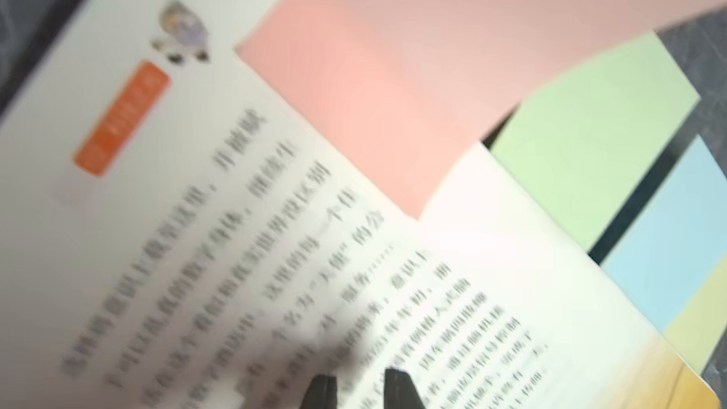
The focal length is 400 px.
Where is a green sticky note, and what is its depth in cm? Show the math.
Position in the image: (583, 139)
Endpoints: (536, 201), (661, 42)
Size in pixels = √((661 − 536)² + (201 − 42)²) = 202 px
Actual size ≈ 5.9 cm
Distance = focal length × actual size ÷ size in pixels = 400 × 5.9 ÷ 202 = 11.7 cm
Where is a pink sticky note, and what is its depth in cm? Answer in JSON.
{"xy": [398, 19], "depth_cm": 7.9}
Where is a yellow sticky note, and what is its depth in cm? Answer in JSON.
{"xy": [696, 330], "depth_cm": 17.0}
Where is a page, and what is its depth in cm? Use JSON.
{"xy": [155, 259], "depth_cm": 7.9}
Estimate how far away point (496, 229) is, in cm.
10.7
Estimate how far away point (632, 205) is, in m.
0.13
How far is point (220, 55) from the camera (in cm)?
7.6
